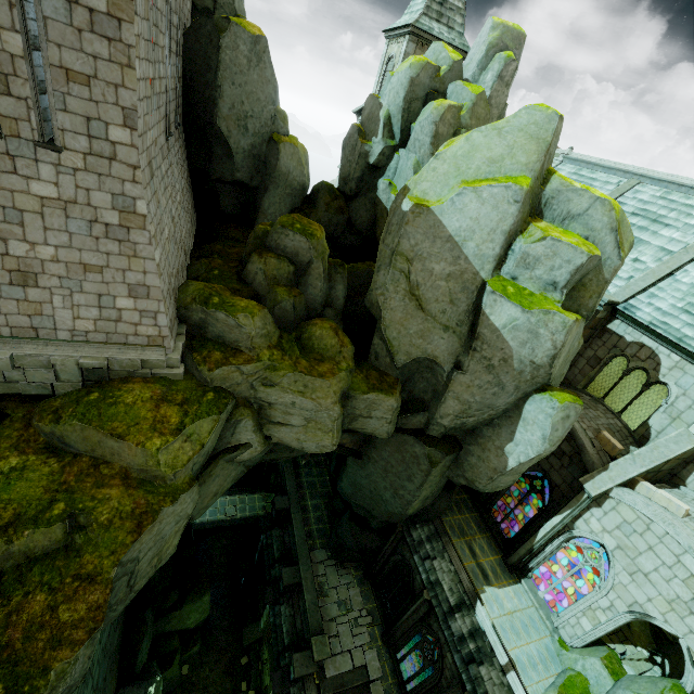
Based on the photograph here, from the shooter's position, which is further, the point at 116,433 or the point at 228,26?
the point at 228,26

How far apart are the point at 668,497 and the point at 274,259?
54.1 ft

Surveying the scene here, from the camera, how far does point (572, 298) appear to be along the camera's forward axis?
11414 millimetres

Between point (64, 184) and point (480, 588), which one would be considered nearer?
point (64, 184)

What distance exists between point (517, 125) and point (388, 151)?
8594 millimetres

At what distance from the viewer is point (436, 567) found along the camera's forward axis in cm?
1669

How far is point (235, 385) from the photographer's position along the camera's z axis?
35.3 ft

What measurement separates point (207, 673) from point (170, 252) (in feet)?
93.6

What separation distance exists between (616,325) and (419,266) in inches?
445

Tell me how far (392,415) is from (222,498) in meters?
23.6

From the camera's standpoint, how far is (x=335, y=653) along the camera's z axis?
18.1m

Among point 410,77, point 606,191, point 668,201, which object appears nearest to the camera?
point 410,77

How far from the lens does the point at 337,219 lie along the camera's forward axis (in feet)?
65.9

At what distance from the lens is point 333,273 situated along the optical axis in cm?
1461

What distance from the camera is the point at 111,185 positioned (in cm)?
793

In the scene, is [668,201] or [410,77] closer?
[410,77]

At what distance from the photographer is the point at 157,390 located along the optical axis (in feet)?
31.7

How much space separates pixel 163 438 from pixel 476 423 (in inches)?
409

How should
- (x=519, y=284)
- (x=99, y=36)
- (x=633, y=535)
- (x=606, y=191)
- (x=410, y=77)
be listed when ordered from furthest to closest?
1. (x=606, y=191)
2. (x=410, y=77)
3. (x=633, y=535)
4. (x=519, y=284)
5. (x=99, y=36)

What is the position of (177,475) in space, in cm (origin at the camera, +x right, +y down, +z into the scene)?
(-417, 316, 853)

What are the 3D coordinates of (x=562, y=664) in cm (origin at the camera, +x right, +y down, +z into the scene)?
(853, 1258, 1376)

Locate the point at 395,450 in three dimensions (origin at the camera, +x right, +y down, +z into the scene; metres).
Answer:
(1.98, 4.25, 14.24)

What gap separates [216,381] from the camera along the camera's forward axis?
10.4 m
